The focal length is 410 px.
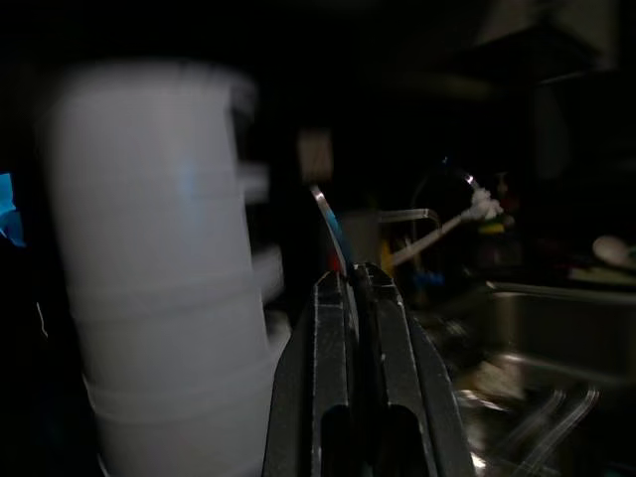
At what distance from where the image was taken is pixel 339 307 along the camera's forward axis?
0.085m

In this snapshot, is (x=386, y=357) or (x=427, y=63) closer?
(x=386, y=357)

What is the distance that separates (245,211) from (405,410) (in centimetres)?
36.9

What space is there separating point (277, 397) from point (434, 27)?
1.016m

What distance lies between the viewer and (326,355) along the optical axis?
0.238ft

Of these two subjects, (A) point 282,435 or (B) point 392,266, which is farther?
(B) point 392,266

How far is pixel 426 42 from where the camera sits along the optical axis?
930mm

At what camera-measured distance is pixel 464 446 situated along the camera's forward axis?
62mm

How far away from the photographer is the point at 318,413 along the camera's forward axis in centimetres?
6.3

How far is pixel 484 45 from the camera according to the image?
0.913 metres

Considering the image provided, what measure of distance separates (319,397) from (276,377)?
0.011 meters

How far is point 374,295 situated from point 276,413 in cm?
3.1

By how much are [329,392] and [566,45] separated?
1279 millimetres

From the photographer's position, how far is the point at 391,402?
0.209 feet

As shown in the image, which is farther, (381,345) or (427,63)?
(427,63)

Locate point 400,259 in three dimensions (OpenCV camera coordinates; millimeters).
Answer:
(184, 59, 920)

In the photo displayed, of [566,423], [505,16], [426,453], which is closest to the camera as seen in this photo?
[426,453]

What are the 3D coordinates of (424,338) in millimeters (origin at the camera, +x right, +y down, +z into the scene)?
(20, 20, 79)

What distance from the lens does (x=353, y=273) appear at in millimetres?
102

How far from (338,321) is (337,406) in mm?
19

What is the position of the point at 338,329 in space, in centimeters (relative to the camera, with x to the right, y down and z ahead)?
(0.4, 1.9, 7.9)

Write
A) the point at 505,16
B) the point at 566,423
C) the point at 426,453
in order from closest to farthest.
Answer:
the point at 426,453 < the point at 566,423 < the point at 505,16

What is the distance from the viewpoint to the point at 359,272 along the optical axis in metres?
0.099
